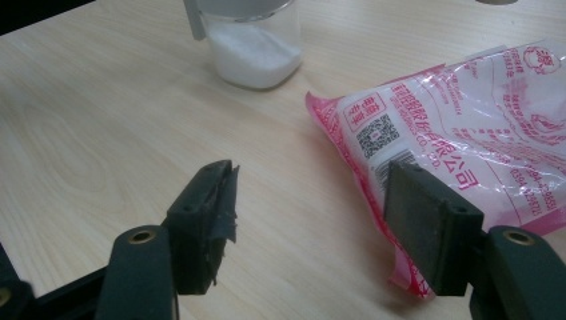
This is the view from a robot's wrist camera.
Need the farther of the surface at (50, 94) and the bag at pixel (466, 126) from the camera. the surface at (50, 94)
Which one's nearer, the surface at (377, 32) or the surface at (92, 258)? the surface at (92, 258)
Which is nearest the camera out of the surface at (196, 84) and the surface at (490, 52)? the surface at (490, 52)
